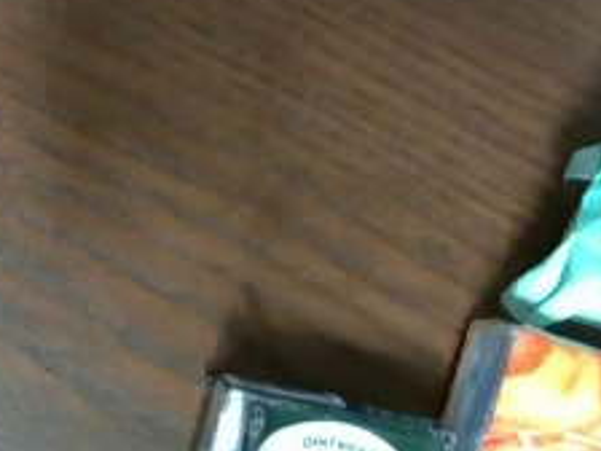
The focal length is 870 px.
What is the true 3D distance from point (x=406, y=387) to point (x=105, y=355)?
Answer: 8.5 cm
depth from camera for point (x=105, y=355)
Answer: 23.1 cm
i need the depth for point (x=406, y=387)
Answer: 25.4 cm
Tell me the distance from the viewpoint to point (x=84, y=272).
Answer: 23.0 cm
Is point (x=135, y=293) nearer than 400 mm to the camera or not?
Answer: yes
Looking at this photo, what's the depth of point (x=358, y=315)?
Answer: 25.0 cm
